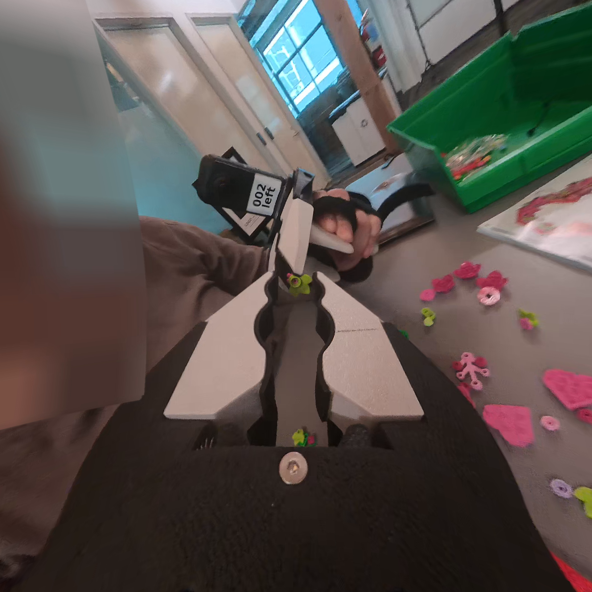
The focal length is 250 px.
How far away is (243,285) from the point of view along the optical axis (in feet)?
1.442

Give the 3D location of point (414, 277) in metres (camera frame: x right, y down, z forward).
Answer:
(0.146, -0.023, 0.304)

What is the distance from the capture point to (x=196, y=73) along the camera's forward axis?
2.558 meters

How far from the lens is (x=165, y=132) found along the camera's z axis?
220.7cm

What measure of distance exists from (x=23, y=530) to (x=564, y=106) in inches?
29.72

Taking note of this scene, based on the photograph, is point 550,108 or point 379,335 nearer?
point 379,335

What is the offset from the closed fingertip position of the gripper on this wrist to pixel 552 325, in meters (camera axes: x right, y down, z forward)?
(0.189, 0.035, 0.030)

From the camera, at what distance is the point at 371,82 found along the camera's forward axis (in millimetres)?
2274

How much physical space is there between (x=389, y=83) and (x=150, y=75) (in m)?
2.744

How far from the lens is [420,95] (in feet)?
13.515

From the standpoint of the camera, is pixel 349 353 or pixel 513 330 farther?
pixel 513 330

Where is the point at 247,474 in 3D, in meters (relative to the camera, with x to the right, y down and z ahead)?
(-0.010, 0.035, 0.049)

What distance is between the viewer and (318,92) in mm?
4083

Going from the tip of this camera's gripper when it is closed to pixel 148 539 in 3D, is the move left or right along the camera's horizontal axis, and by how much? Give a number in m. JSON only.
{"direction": "left", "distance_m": 0.024}

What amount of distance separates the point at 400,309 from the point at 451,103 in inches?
17.03

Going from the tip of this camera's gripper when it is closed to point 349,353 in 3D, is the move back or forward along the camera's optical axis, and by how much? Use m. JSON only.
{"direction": "back", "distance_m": 0.072}

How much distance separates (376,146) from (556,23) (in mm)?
3664

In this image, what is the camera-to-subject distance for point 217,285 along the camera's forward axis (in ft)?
1.371

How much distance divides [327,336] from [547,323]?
19.3 cm

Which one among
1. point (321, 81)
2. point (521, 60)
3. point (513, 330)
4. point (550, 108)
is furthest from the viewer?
point (321, 81)

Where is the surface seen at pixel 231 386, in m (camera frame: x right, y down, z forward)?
(-0.019, 0.026, 0.071)

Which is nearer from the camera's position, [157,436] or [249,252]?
[157,436]

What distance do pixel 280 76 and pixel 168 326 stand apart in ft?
16.935

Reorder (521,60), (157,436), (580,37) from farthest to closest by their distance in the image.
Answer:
1. (521,60)
2. (580,37)
3. (157,436)

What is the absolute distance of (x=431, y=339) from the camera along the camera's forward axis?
235 mm

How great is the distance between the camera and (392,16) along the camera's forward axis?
13.091 ft

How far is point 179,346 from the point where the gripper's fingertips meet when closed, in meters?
0.085
